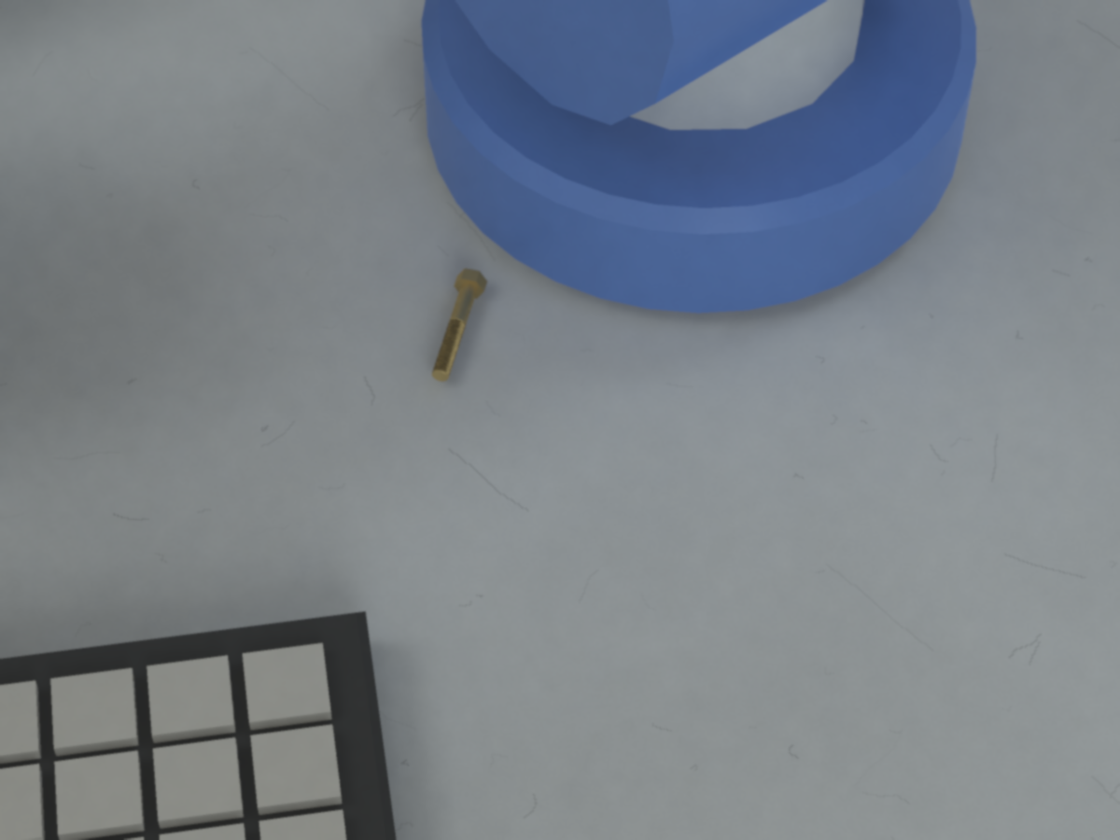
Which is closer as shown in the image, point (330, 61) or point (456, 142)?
point (456, 142)

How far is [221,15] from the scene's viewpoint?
2.151 feet

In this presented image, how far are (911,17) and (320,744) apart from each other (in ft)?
0.733

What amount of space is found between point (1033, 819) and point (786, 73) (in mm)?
171

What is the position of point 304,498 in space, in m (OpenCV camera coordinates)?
(-0.055, 0.017, 0.567)

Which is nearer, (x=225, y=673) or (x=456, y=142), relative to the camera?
(x=225, y=673)

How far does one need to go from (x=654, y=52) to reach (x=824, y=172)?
70 millimetres

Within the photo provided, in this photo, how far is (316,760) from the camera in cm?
50.8

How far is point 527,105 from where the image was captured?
589 mm

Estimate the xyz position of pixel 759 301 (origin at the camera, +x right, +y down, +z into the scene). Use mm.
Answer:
(45, -27, 592)

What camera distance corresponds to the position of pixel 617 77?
54.0 cm

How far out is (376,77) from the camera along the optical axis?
2.109ft

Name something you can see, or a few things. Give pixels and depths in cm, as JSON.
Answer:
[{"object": "bolt", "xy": [457, 322], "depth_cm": 59.0}]

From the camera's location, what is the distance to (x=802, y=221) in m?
0.573

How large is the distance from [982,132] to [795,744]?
0.583 feet

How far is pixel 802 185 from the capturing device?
57.5 cm

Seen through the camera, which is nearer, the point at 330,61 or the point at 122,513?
the point at 122,513

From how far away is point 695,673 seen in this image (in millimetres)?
540
